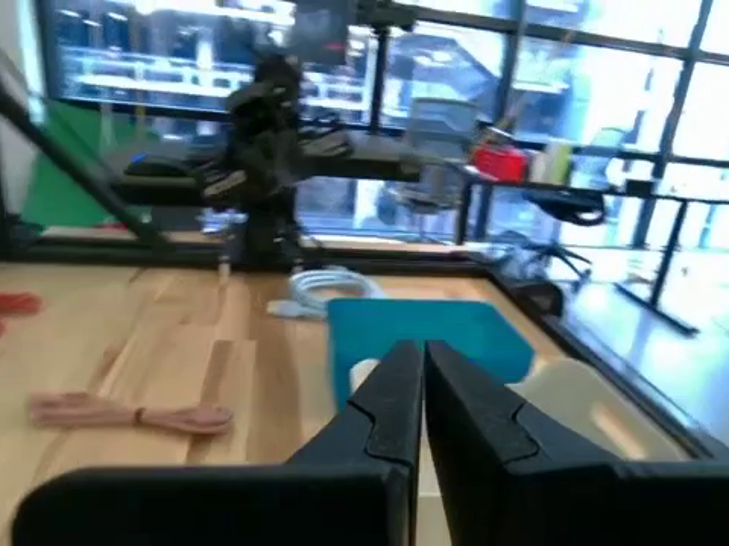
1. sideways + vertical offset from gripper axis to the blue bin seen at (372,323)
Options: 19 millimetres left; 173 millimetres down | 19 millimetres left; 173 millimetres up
19 millimetres left; 173 millimetres down
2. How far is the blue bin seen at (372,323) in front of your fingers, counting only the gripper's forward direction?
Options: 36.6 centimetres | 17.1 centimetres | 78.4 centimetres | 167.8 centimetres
36.6 centimetres
